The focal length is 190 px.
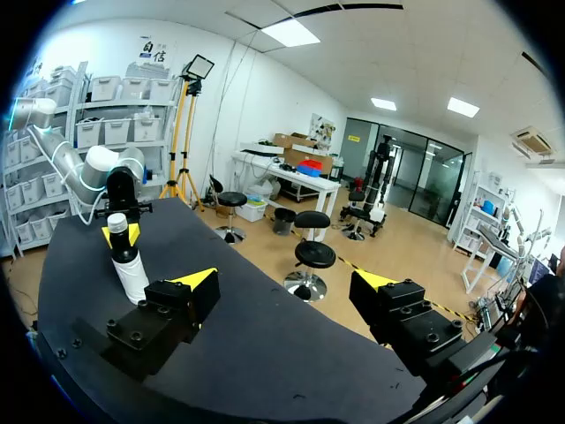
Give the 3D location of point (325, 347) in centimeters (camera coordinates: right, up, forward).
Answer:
(7.6, -27.2, 28.3)

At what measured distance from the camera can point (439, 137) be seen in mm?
3383

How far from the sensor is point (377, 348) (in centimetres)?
27.3

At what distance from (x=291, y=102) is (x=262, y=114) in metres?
0.810

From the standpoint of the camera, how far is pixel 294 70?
2.949 m

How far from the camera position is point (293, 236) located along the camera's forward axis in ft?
7.595

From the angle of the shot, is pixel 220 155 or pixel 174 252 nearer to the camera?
pixel 174 252

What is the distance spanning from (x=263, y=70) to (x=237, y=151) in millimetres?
1541

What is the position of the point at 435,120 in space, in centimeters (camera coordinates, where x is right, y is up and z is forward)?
(337.4, 198.2, 283.2)

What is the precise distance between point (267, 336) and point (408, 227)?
4070mm

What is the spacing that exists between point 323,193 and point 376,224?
1.573 metres

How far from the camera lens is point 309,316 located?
0.361 metres

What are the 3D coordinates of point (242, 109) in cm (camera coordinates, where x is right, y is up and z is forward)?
(-69.0, 154.7, 255.5)

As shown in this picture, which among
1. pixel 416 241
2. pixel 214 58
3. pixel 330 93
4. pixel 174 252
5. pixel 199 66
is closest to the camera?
pixel 174 252

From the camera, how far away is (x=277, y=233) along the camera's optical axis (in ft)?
7.542

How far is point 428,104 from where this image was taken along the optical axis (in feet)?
7.659

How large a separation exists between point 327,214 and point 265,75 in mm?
2502

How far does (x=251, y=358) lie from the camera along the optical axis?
0.244m

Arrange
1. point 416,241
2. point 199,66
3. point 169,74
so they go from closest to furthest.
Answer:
point 199,66 → point 169,74 → point 416,241

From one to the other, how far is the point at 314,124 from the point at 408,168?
2756 millimetres

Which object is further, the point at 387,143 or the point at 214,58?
the point at 387,143

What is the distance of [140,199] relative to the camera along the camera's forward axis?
64.29 inches

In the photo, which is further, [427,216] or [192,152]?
[427,216]
